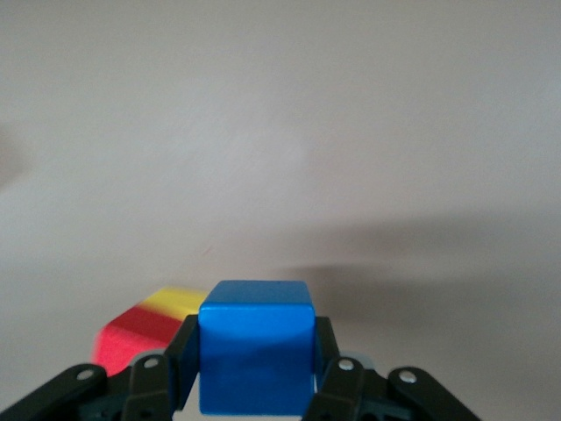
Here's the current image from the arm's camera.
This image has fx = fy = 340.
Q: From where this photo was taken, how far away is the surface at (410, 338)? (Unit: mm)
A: Its depth is about 295 mm.
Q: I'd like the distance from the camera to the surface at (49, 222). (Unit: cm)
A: 31.9 cm.
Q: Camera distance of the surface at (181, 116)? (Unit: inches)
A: It's 11.8 in away.
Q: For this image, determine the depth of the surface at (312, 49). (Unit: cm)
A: That's 28.5 cm.
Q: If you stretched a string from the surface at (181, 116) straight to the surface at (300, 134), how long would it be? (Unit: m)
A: 0.107 m
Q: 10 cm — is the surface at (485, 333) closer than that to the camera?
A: no
